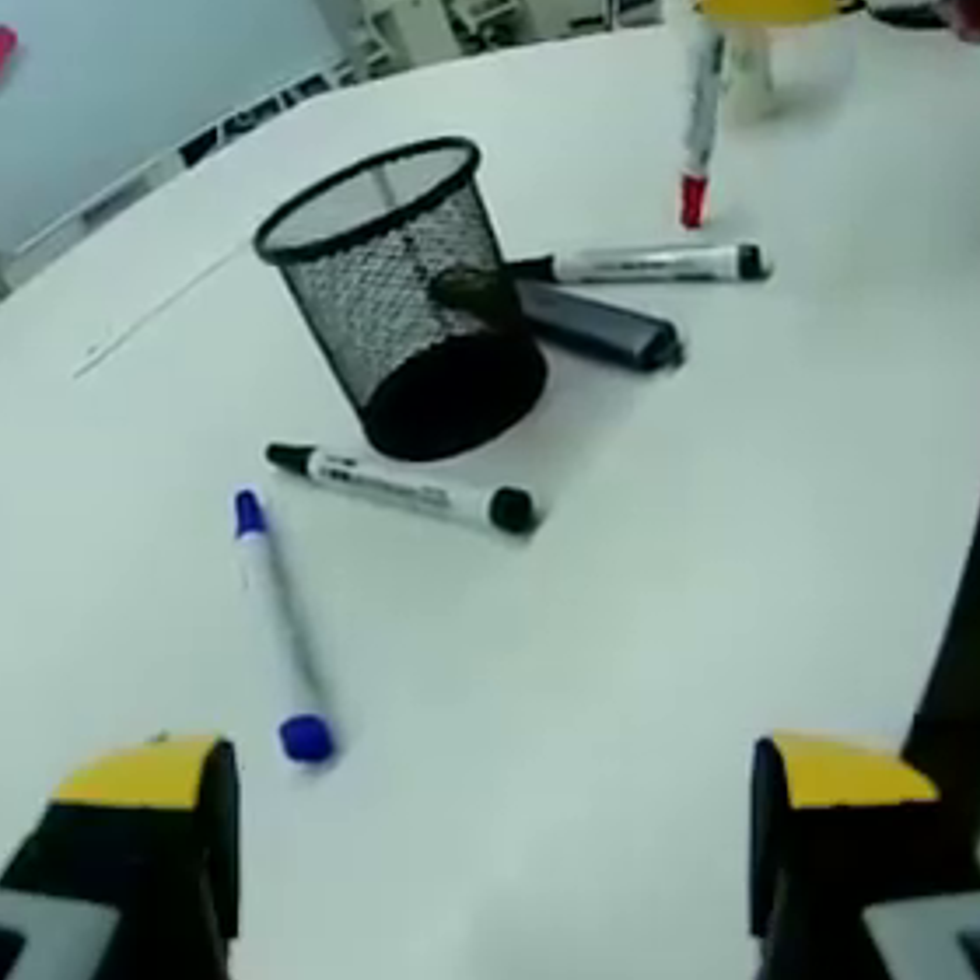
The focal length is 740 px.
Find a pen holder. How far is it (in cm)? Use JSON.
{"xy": [439, 376], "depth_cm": 26.2}
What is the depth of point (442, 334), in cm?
25.4
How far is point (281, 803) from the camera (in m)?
0.18
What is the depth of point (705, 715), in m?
0.16
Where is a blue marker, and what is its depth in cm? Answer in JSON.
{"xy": [306, 736], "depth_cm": 18.4}
